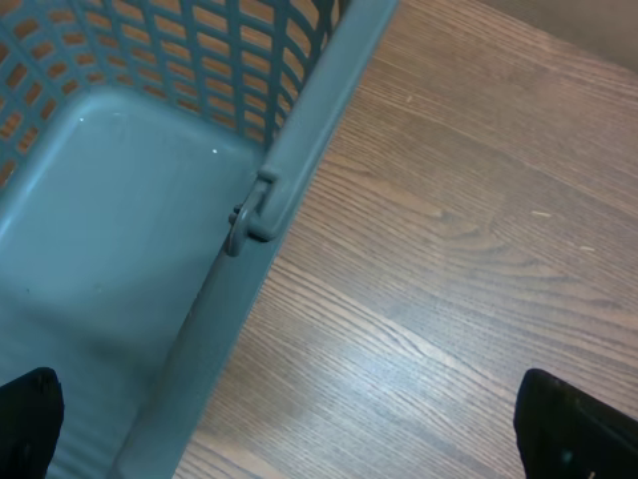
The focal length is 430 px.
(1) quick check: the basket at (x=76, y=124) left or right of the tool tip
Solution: left
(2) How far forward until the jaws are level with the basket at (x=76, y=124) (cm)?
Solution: about 35 cm
